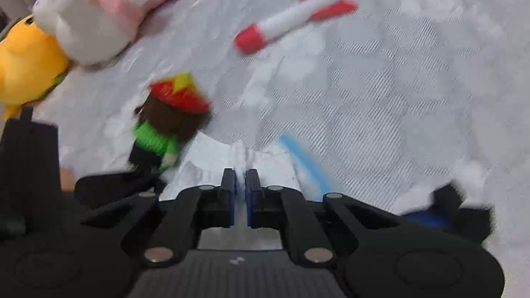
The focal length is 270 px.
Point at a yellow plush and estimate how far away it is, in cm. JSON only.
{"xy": [27, 64], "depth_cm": 52.7}
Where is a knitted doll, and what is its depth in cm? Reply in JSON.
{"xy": [174, 111], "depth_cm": 28.0}
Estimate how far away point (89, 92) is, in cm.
49.6
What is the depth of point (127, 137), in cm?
35.9
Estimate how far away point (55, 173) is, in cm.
11.1
